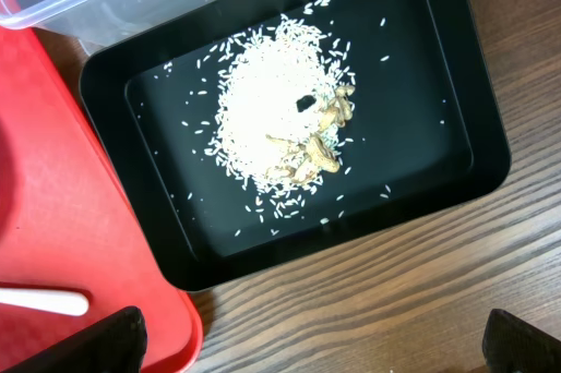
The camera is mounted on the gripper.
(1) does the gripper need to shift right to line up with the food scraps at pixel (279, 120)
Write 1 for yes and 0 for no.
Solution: 0
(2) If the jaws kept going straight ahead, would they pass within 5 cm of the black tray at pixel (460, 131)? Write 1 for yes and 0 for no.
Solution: 0
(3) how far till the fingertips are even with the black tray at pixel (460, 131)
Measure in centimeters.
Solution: Approximately 20.3 cm.
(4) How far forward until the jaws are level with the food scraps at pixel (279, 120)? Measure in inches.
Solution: Looks like 8.0 in.
